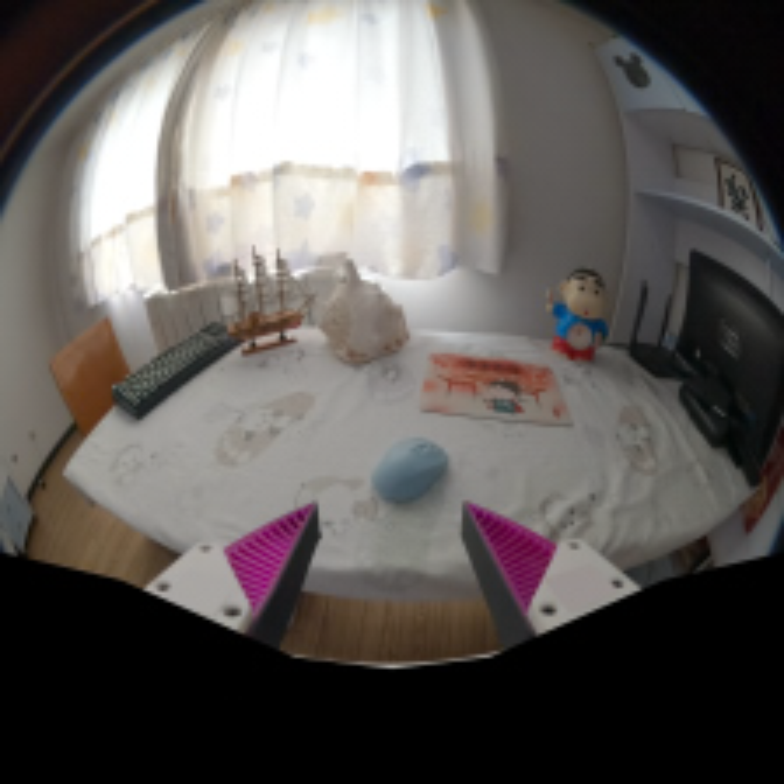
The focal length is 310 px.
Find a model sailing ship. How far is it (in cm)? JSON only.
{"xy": [264, 306], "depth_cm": 60.5}
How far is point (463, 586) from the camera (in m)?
0.259
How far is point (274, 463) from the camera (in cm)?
37.3
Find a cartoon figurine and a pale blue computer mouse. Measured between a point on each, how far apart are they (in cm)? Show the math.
Cartoon figurine: at (582, 327), depth ≈ 57.9 cm
Pale blue computer mouse: at (411, 470), depth ≈ 33.5 cm
Offset across the image ≈ 46.6 cm
Depth offset = 57.9 − 33.5 = 24.4 cm
Total distance = √(offset across the image² + depth offset²) = √(46.6² + 24.4²) = 52.6 cm
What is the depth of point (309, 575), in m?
0.258
